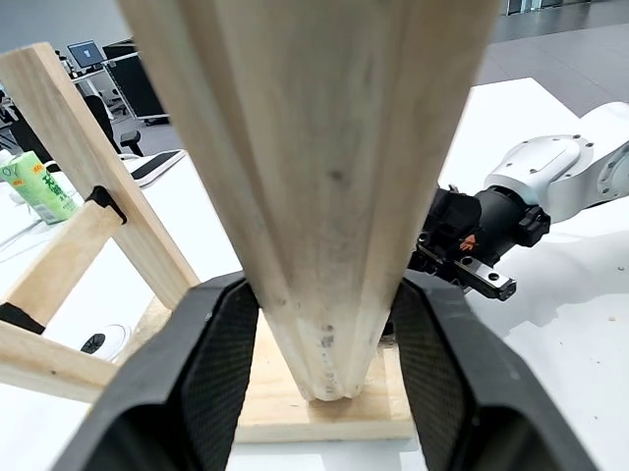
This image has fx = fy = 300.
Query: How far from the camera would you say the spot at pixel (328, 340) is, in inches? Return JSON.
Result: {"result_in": 4.1}
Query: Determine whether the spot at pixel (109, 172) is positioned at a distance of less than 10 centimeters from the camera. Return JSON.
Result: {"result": false}
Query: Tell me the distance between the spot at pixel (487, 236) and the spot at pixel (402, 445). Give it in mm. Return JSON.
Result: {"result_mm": 145}
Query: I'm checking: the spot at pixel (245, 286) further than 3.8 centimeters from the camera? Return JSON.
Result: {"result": true}
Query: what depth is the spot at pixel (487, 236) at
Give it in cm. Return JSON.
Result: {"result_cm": 20.4}
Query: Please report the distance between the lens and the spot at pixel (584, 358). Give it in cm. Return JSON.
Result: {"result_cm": 19.7}
